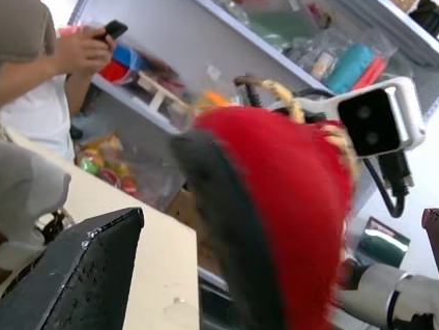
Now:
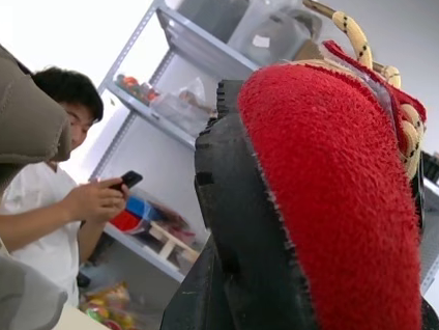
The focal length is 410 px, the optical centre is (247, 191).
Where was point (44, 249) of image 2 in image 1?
[33, 103]
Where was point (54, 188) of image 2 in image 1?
hidden
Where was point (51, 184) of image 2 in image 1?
hidden
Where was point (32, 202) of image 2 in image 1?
hidden
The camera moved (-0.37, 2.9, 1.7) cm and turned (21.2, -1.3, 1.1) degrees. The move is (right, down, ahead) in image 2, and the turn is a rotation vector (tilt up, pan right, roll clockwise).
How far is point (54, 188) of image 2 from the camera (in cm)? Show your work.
In image 1: hidden, so can't triangulate
Estimated depth ≈ 111.9 cm
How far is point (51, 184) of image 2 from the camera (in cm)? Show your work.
In image 1: hidden, so can't triangulate
Estimated depth ≈ 111.1 cm
